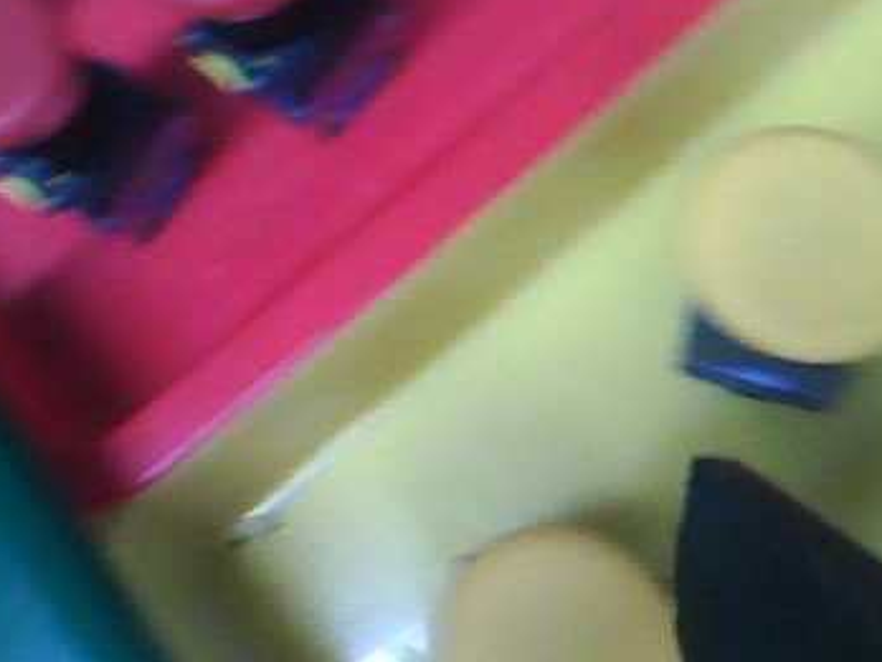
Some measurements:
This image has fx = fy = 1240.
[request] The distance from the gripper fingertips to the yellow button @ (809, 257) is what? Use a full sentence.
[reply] Right now, the yellow button @ (809, 257) is 4.5 inches from the gripper tips.
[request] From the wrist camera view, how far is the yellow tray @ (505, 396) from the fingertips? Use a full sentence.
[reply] The separation between the fingertips and the yellow tray measures 6.2 inches.
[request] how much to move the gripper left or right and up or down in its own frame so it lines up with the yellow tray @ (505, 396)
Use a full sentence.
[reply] To line the gripper up with the yellow tray @ (505, 396) in its own frame, it should move 1.8 inches to the right and 2.2 inches down.
